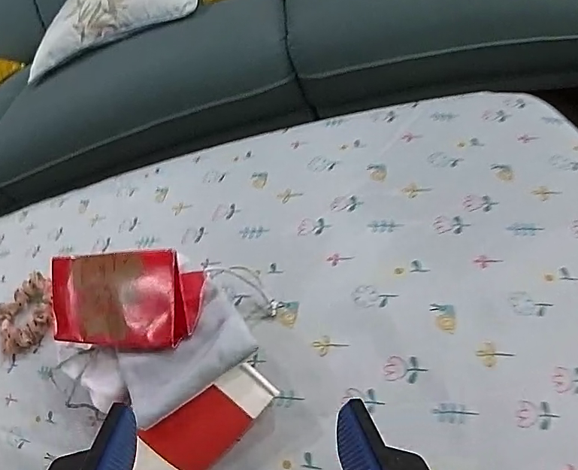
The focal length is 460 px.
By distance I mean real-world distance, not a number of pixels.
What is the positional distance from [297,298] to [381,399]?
0.296 ft

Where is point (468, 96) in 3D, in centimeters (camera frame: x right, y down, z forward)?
(16.6, -13.0, 39.5)

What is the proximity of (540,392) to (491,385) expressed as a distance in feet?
0.096

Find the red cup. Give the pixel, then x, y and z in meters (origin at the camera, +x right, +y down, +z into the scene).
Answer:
[204,433], at (-0.043, 0.103, 0.224)

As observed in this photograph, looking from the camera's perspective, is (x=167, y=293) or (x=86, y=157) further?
(x=86, y=157)

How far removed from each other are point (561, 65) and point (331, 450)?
0.811 meters

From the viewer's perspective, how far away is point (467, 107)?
0.385 metres

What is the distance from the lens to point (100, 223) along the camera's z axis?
42.3cm

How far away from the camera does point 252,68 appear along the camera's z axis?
2.509 feet

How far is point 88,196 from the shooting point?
463 millimetres

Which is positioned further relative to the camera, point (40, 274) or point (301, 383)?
point (40, 274)

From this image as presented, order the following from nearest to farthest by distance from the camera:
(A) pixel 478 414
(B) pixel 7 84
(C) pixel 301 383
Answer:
1. (A) pixel 478 414
2. (C) pixel 301 383
3. (B) pixel 7 84

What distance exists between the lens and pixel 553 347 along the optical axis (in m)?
0.228

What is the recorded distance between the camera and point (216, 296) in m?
0.265

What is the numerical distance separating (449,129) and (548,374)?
0.220 metres

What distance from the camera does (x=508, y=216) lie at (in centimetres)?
29.6

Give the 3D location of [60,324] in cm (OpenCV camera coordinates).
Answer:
(-14.1, 5.3, 26.0)

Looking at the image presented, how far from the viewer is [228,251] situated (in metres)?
0.347
